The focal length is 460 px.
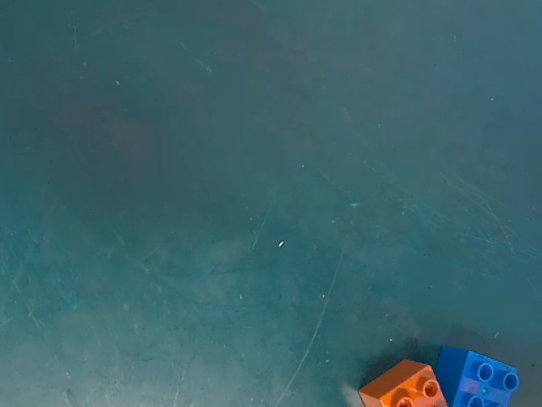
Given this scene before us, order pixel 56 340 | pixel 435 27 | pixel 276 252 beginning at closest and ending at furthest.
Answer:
pixel 56 340 < pixel 276 252 < pixel 435 27

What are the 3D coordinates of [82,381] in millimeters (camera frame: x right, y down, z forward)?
(-86, 76, 189)

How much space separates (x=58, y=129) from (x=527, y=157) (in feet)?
0.82

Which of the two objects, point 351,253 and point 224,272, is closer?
point 224,272

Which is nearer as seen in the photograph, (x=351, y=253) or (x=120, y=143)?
(x=120, y=143)

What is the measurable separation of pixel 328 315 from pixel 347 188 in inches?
2.39

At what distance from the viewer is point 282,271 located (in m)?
0.23

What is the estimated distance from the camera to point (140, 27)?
0.712 ft

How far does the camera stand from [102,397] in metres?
0.19

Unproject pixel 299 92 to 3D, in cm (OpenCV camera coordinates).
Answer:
(1.1, -4.9, 24.2)

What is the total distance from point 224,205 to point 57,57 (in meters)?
0.10

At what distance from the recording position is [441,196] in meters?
0.27

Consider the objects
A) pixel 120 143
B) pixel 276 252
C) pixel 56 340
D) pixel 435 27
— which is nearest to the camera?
pixel 56 340

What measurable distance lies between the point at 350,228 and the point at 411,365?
7.2 cm

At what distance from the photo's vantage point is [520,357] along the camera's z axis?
10.78 inches

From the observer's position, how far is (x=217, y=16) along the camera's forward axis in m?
0.23

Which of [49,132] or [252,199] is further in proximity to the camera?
[252,199]

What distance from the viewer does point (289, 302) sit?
229mm

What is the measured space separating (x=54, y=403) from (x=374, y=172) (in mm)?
189

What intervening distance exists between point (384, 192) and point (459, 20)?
0.314ft

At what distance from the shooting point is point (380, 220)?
251 mm

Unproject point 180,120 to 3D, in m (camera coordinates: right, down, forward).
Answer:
(-0.044, -0.035, 0.219)

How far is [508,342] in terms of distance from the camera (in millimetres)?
272
